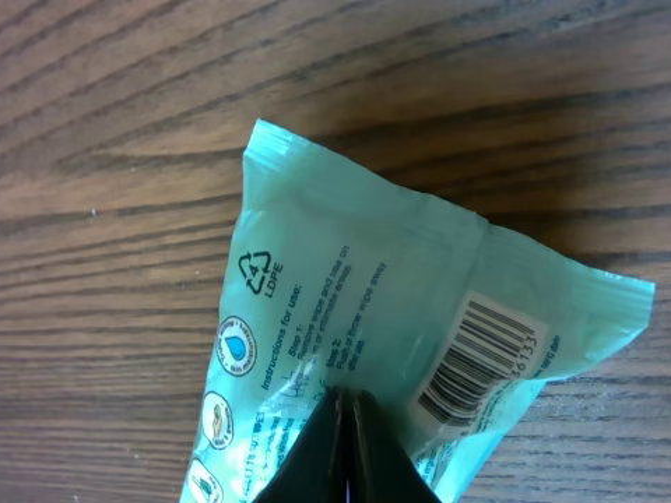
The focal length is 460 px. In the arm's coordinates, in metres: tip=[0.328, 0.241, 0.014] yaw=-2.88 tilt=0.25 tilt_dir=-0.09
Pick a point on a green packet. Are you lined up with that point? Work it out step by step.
Green packet: at (393, 299)
Spot straight below the gripper: (367, 356)
Gap right in the image ≈ 0.008 m
Gap up in the image ≈ 0.025 m
Image right, in the arm's axes = (cos(yaw), sin(yaw)) = (cos(-2.88), sin(-2.88)) = (-0.966, -0.259)
Image up, in the arm's axes = (-sin(yaw), cos(yaw)) = (0.259, -0.966)
Move = gap right × image right + gap up × image up = 0.008 × (-0.966, -0.259) + 0.025 × (0.259, -0.966) = (-0.001, -0.026) m
New position = tip + move = (0.328, 0.241) + (-0.001, -0.026) = (0.327, 0.215) m
Distance to move = √((-0.001)² + (-0.026)²) = 0.026 m
Lined up (within 0.02 m)? 0.026 ≥ 0.02, so no
